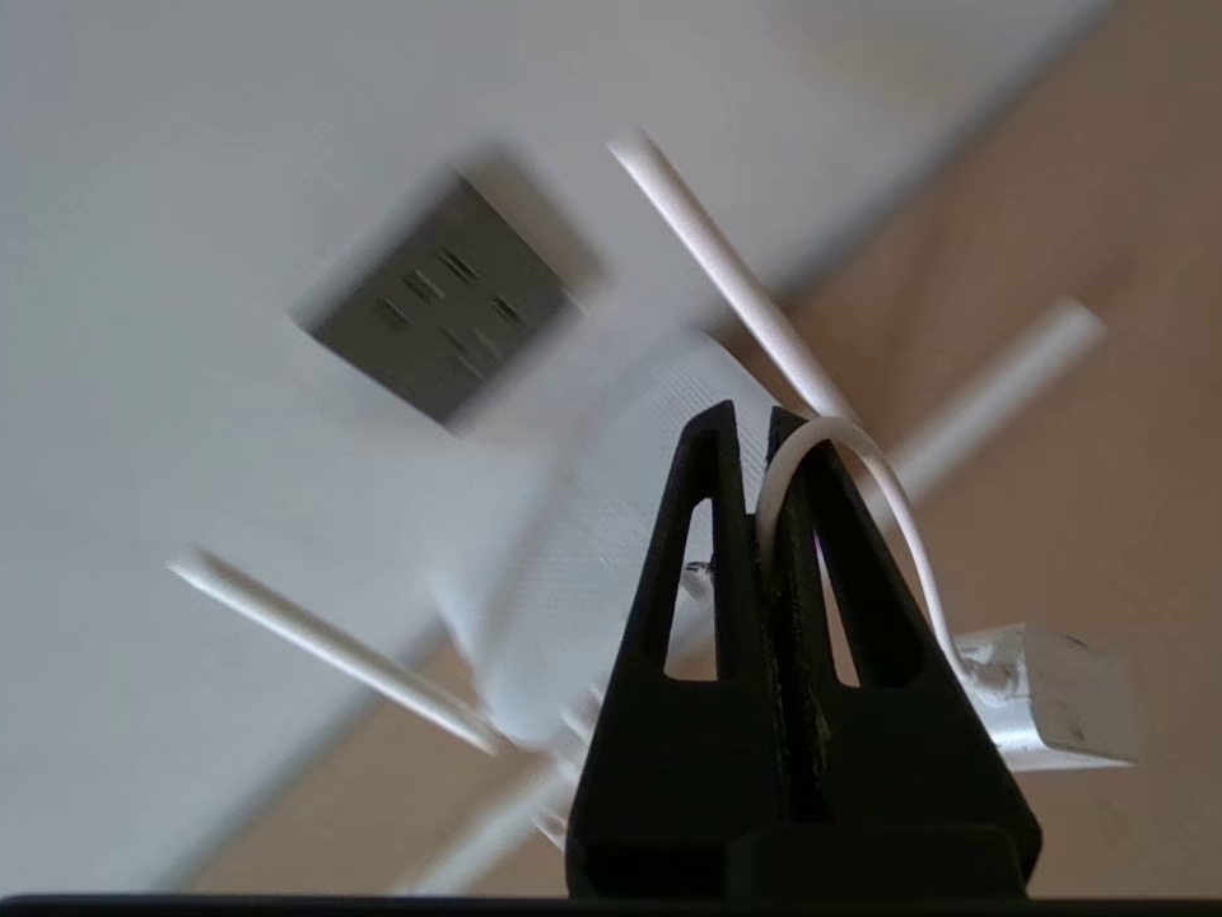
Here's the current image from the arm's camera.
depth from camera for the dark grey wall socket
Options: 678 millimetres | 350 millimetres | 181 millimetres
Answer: 350 millimetres
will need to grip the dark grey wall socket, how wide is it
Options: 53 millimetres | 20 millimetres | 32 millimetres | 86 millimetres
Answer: 86 millimetres
